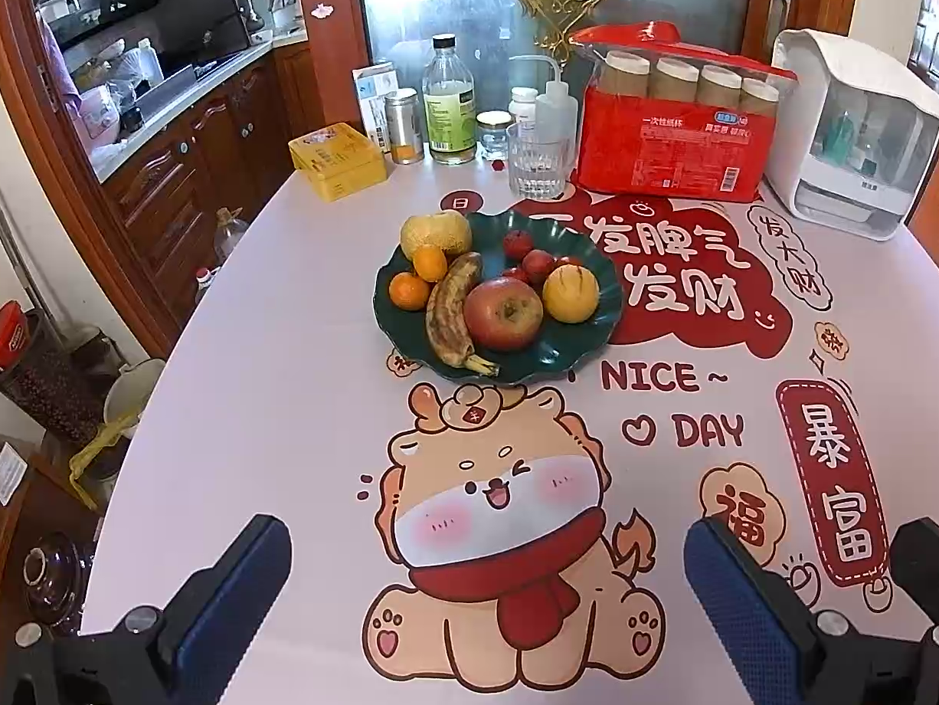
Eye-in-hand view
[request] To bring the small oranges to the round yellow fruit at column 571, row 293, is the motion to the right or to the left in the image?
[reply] Right.
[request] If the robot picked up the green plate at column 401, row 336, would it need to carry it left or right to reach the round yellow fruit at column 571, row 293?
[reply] Right.
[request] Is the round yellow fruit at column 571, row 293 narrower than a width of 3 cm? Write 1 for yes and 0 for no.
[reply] 0
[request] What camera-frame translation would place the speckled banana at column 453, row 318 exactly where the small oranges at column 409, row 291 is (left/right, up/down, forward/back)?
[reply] Left by 4.3 cm, up by 3.0 cm, forward by 2.7 cm.
